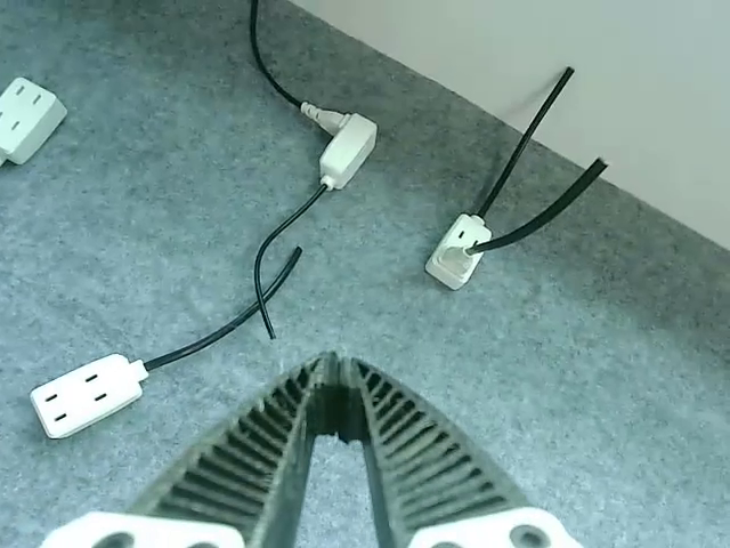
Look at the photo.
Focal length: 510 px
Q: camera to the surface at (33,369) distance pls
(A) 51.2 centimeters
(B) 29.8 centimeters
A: (B)
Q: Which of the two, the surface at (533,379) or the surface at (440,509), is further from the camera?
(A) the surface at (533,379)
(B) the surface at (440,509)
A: (A)
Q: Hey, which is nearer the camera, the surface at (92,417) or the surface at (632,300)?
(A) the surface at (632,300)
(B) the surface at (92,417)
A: (B)
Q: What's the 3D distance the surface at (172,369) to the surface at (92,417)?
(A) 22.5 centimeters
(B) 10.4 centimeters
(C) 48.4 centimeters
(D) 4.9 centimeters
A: (D)
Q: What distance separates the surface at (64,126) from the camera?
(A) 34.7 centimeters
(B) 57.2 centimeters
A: (A)
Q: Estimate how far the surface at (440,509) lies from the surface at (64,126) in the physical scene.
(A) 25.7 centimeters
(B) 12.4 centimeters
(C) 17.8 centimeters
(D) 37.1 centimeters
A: (D)
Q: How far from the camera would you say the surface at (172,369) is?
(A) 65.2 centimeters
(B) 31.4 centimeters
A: (B)
